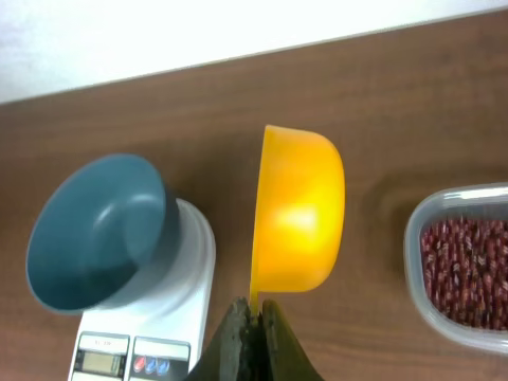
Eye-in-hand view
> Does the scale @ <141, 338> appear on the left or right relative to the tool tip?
Easy: left.
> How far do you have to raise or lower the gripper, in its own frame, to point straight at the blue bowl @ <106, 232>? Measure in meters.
The gripper should go 0.149 meters down.
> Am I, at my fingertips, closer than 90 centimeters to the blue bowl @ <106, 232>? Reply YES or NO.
YES
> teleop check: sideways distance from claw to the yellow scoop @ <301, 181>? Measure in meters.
Should be 0.012 meters right.
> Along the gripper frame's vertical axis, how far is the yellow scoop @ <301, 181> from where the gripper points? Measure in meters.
Shift 0.031 meters up.
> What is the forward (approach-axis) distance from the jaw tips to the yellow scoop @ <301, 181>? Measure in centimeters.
2.3 centimeters.
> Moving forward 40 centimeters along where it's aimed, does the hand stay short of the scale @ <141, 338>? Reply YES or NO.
NO
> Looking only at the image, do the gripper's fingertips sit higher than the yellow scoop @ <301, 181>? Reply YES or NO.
NO.
